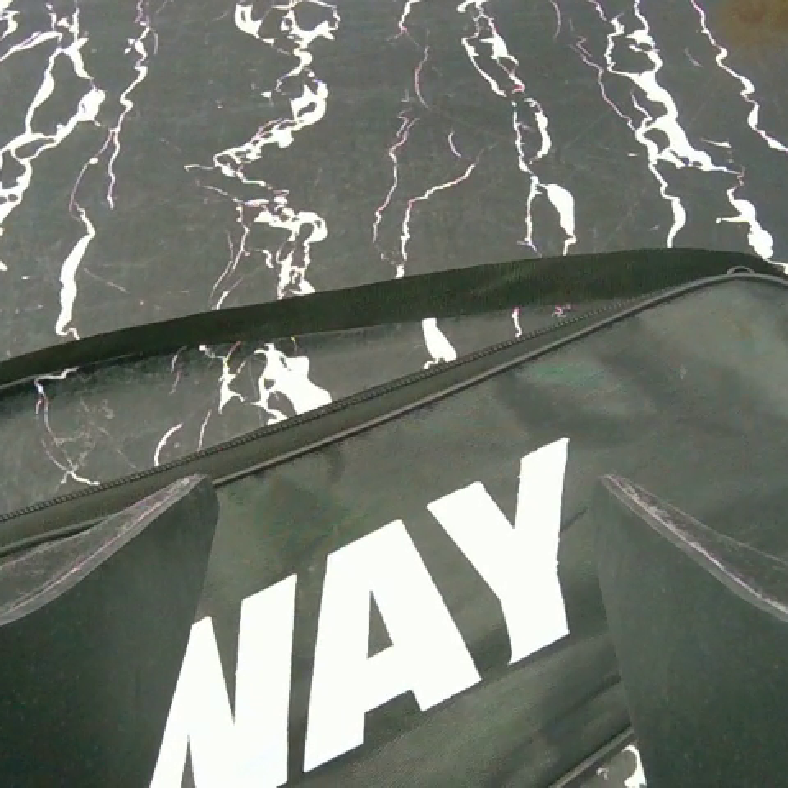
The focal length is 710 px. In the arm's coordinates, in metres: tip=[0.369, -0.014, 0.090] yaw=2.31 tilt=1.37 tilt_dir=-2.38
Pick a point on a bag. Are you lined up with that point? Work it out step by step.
Bag: at (394, 660)
Spot straight below the gripper: (422, 584)
Offset right in the picture ≈ -0.007 m
Offset up in the picture ≈ -0.022 m
Picture right, in the arm's axes = (cos(yaw), sin(yaw)) = (cos(2.31), sin(2.31)) = (-0.674, 0.739)
Picture up, in the arm's axes = (-sin(yaw), cos(yaw)) = (-0.739, -0.674)
Move = offset right * picture right + offset up * picture up = -0.007 * (-0.674, 0.739) + (-0.022) * (-0.739, -0.674) = (0.021, 0.010) m
New position = tip + move = (0.369, -0.014) + (0.021, 0.010) = (0.390, -0.004) m
Length of the move = sqrt(0.021^2 + 0.010^2) = 0.023 m
Lined up (within 0.02 m)? 0.023 >= 0.02, so no
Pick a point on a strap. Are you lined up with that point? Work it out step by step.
Strap: at (618, 274)
Spot straight below the gripper: (422, 584)
Offset right in the picture ≈ 0.071 m
Offset up in the picture ≈ 0.109 m
Picture right, in the arm's axes = (cos(yaw), sin(yaw)) = (cos(2.31), sin(2.31)) = (-0.674, 0.739)
Picture up, in the arm's axes = (-sin(yaw), cos(yaw)) = (-0.739, -0.674)
Move = offset right * picture right + offset up * picture up = 0.071 * (-0.674, 0.739) + 0.109 * (-0.739, -0.674) = (-0.128, -0.021) m
New position = tip + move = (0.369, -0.014) + (-0.128, -0.021) = (0.241, -0.035) m
Length of the move = sqrt((-0.128)^2 + (-0.021)^2) = 0.130 m
Lined up (within 0.02 m)? 0.130 >= 0.02, so no
